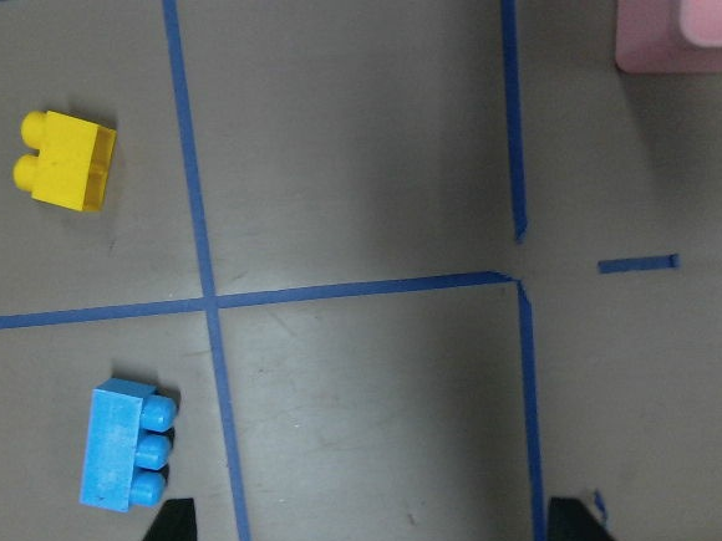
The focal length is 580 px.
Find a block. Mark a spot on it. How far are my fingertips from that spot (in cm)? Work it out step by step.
Where the fingertips would meet: pixel (375, 507), depth ≈ 16.0 cm
Block: pixel (126, 454), depth ≈ 43.9 cm
Ahead = object depth - fingertip depth = 43.9 - 16.0 = 27.9 cm
Right of the fingertips ≈ -16.8 cm
Down from the fingertips ≈ 5.9 cm
Straight-line distance = √(ahead² + right² + down²) = √(27.9² + (-16.8)² + 5.9²) = 33.1 cm
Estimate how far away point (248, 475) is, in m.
0.474
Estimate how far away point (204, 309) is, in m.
0.453
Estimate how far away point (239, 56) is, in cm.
42.3
